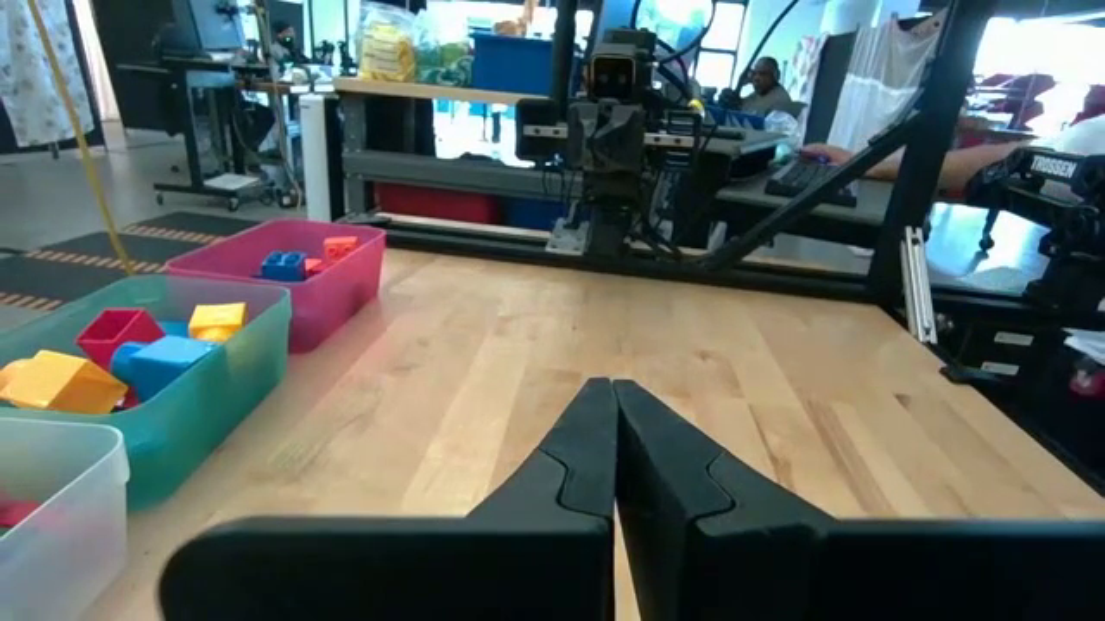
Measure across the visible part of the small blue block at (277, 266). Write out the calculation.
True size ≈ 3.9 cm
Edges: (261, 266), (304, 266)
Apparent size = 304 − 261 = 43 px
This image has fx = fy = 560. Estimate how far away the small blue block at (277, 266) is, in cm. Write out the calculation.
Depth = focal length × true size ÷ apparent size = 560 × 3.9 ÷ 43 = 50.8 cm
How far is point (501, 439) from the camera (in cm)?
37.4
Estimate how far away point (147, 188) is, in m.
3.27
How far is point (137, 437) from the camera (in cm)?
28.6
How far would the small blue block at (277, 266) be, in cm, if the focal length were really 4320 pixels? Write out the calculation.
Depth = focal length × true size ÷ apparent size = 4320 × 3.9 ÷ 43 = 391.8 cm
